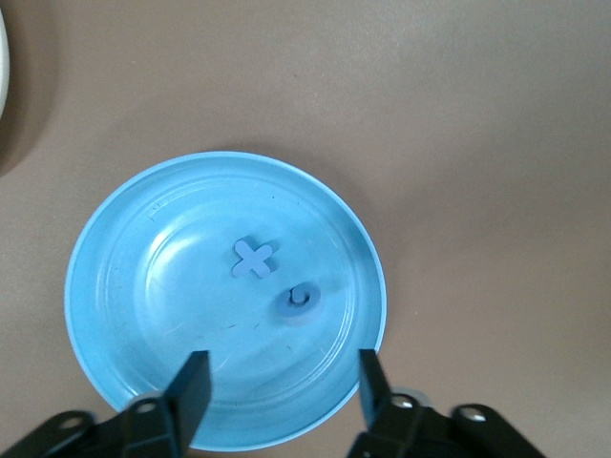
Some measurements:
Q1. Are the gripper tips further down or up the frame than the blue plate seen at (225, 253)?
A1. down

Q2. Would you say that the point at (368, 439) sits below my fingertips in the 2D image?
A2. yes

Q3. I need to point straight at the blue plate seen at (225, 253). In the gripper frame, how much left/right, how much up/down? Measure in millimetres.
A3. 42 left / 35 up

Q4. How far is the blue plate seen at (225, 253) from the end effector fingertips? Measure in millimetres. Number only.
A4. 101

